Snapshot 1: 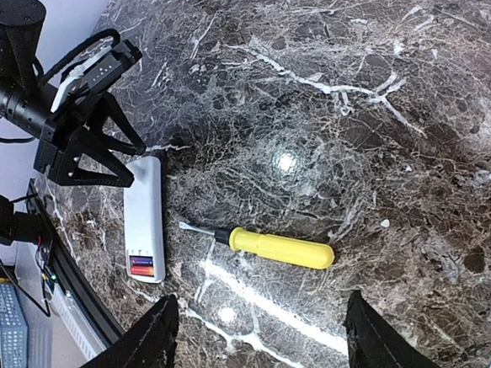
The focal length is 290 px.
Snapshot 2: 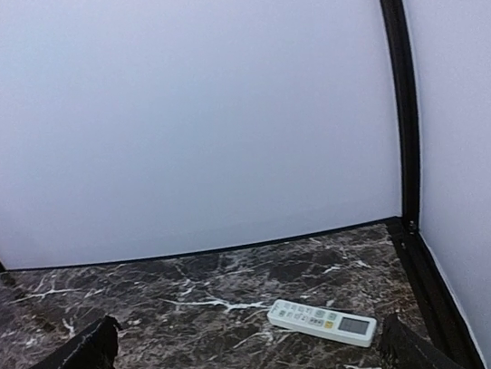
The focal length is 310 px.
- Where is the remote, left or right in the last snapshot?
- Right
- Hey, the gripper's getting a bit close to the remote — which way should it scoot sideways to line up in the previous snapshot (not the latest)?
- Left
